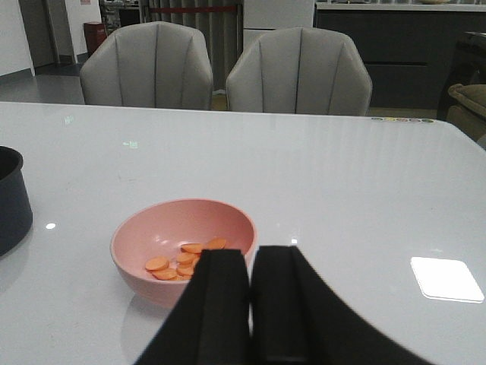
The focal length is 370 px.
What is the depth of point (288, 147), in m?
0.711
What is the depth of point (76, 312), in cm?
34.3
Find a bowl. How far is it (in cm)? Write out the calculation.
Location: (156, 231)
Endpoints: (122, 278), (241, 211)
Size in pixels = √((241 - 122)² + (278 - 211)²) = 137 px
Real size ≈ 14.2 cm
Distance = focal length · real size / size in pixels = 370 · 14.2 / 137 = 38.4 cm
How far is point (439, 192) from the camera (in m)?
0.553
